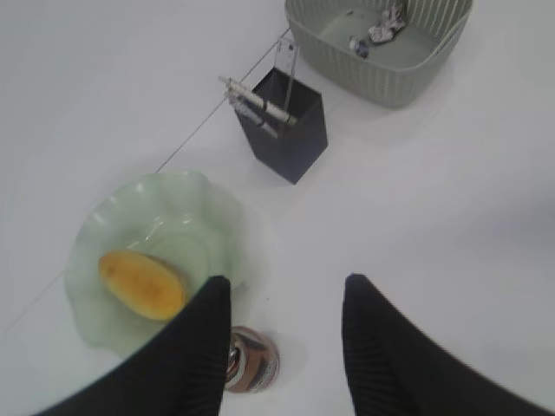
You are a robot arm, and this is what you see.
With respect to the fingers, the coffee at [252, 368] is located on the left.
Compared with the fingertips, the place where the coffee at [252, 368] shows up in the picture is lower.
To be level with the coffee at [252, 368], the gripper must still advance 191 mm.
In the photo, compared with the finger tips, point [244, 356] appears lower.
